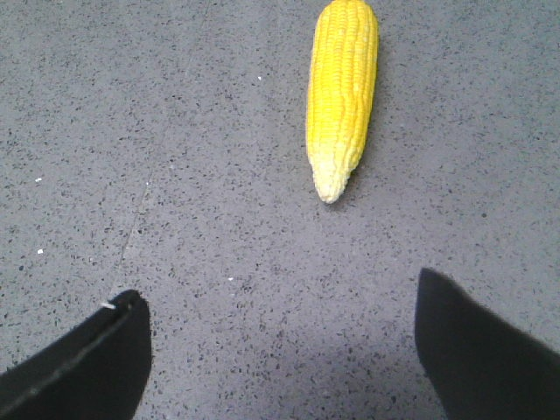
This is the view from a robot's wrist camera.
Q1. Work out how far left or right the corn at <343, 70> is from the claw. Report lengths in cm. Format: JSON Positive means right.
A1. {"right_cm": 4.3}

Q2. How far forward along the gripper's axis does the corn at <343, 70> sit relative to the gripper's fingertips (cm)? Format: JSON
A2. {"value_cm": 22.5}

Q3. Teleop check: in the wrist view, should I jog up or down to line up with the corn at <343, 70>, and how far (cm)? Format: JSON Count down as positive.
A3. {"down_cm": -4.9}

